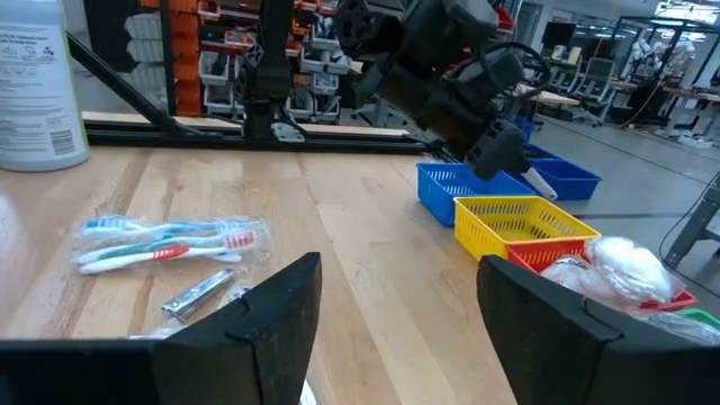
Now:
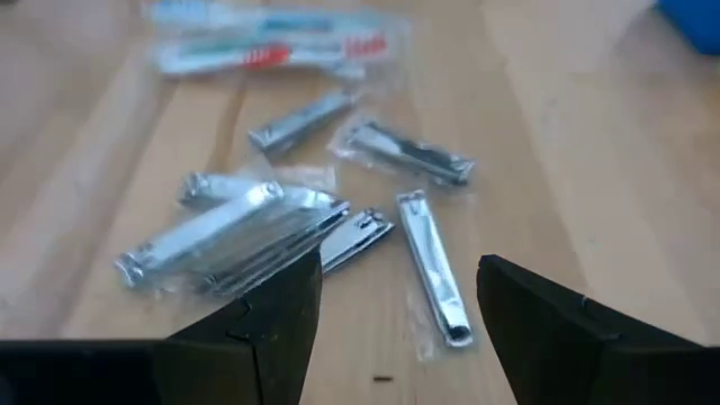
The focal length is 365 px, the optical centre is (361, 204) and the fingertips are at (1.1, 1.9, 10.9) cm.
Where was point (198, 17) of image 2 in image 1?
[116, 231]
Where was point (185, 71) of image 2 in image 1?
[105, 267]
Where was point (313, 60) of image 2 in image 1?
[204, 252]
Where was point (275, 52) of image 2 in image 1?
[176, 248]
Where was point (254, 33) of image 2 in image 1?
[160, 237]
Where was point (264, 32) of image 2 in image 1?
[168, 236]
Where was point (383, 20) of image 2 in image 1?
[251, 224]
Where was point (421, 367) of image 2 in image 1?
out of view
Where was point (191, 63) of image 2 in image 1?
[111, 261]
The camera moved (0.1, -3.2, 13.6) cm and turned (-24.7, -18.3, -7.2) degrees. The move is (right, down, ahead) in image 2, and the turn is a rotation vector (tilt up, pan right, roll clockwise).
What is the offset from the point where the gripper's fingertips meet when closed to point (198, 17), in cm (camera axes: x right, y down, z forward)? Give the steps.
Match in image 1: (116, 231)
Lens distortion: small
Without the rotation = (116, 231) rotated by (24.7, 18.3, 7.2) degrees = (257, 52)
Disparity in x = 257 - 198 = 59 px
Pixels from centre = 257 - 361 = -104 px
Depth = (focal length * move right - pixels from centre * move ahead) / disparity = (365 * 0.1 - (-104) * 13.6) / 59 = (36.5 - (-1414.4)) / 59 = 1450.9 / 59 = 24.6 cm
Right of the camera ≈ -11.2 cm
Down from the camera ≈ -12.8 cm
From the fingertips = (right, down, depth) - fingertips = (-11.2, -12.8, 24.6) - (1.1, 1.9, 10.9) = (-12.3, -14.7, 13.7) cm
Would closing now pinch that exact spot? no
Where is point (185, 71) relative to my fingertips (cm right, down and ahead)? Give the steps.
Match in image 1: (105, 267)
Lens distortion: small
Without the rotation = (105, 267) rotated by (24.7, 18.3, 7.2) degrees = (251, 86)
Disparity in x = 251 - 185 = 66 px
Pixels from centre = 251 - 361 = -110 px
Depth = (focal length * move right - pixels from centre * move ahead) / disparity = (365 * 0.1 - (-110) * 13.6) / 66 = (36.5 - (-1496)) / 66 = 1532.5 / 66 = 23.2 cm
Right of the camera ≈ -11.4 cm
Down from the camera ≈ -8.6 cm
From the fingertips = (right, down, depth) - fingertips = (-11.4, -8.6, 23.2) - (1.1, 1.9, 10.9) = (-12.5, -10.5, 12.3) cm
Would closing now pinch that exact spot? no
